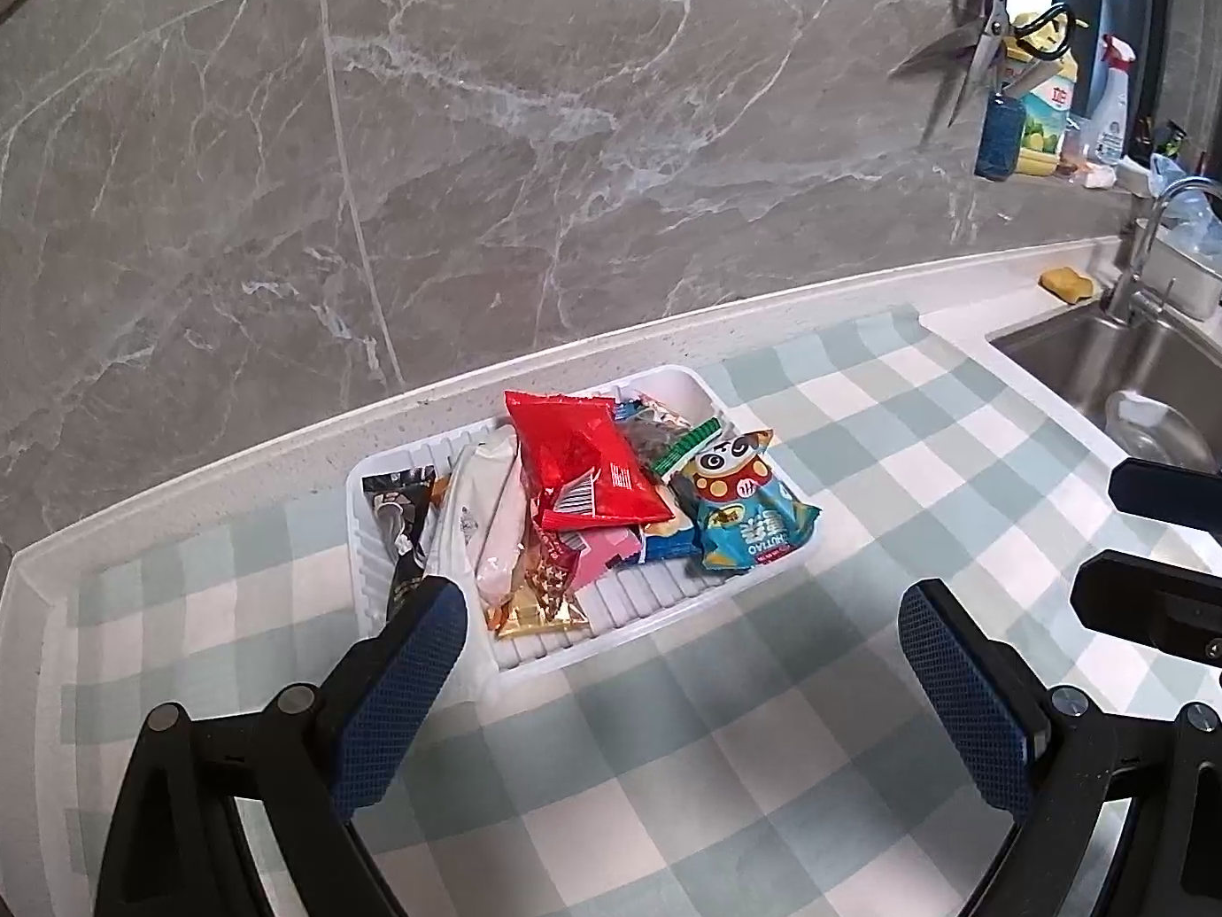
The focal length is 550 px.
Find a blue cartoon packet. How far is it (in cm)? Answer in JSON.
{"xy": [747, 515], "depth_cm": 36.9}
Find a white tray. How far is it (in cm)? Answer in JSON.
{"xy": [690, 386], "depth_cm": 48.1}
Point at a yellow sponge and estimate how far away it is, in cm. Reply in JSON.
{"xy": [1068, 282], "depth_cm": 83.6}
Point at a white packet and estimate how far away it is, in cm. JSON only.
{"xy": [486, 515], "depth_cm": 34.2}
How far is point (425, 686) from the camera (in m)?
0.087
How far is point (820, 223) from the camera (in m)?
0.524
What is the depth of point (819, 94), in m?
0.421
